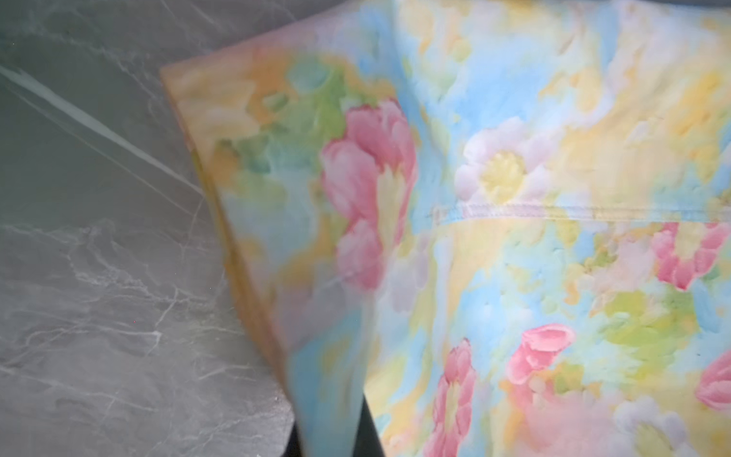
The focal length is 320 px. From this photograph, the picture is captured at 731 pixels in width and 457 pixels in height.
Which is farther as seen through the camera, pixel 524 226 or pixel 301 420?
pixel 524 226

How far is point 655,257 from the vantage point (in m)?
0.168

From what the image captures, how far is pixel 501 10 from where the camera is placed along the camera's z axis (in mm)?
135

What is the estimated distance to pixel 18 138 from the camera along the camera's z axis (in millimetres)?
124

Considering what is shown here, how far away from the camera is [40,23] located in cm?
11.9

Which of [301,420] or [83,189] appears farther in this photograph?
[83,189]

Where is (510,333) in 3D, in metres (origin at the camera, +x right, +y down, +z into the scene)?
(0.070, 0.048, 0.170)

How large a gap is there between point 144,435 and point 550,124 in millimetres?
231

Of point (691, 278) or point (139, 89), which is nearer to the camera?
point (139, 89)

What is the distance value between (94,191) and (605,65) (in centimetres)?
22.6

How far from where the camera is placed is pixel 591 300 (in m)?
0.171

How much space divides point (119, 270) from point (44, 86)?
0.266ft

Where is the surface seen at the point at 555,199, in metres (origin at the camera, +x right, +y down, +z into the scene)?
(0.084, -0.013, 0.154)

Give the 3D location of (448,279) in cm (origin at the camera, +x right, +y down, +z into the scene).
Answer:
(3.6, 2.1, 15.3)

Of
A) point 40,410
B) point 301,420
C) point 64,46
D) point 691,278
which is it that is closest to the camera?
point 301,420

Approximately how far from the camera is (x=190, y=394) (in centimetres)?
15.7

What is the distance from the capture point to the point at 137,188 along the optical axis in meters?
0.137

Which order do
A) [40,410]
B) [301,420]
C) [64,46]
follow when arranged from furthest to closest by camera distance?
[40,410] → [64,46] → [301,420]

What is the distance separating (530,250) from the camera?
160 millimetres

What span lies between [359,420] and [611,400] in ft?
0.573

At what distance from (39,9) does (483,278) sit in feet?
0.730

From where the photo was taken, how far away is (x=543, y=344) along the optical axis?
17.5cm

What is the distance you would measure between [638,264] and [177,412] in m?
0.232
